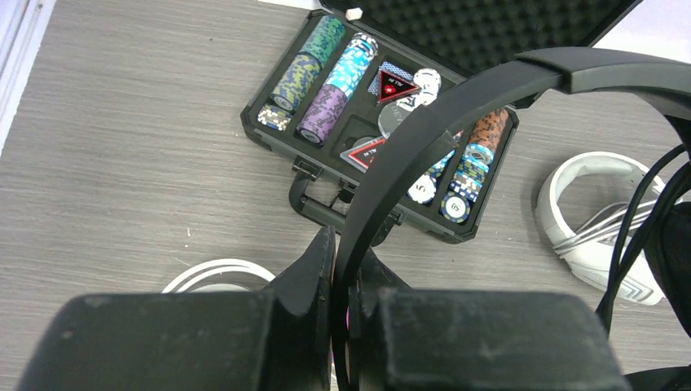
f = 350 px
At what distance from the camera does the spot at (x=510, y=270) appear? Answer in cm.
Answer: ~49.4 centimetres
Estimate the distance between the camera and the spot at (x=613, y=144). Answer in cm.
Answer: ~57.2 centimetres
The spot at (x=332, y=94) and the spot at (x=661, y=303): which of them is farther from the lens?
Answer: The spot at (x=661, y=303)
Are the camera and the spot at (x=549, y=243) separated by more than 80 centimetres?
Answer: No
Range to the spot at (x=317, y=44)? Answer in cm.
Answer: ~46.1 centimetres
How far is the spot at (x=302, y=94) from where the picture was taken? Answer in cm.
Answer: ~45.1 centimetres
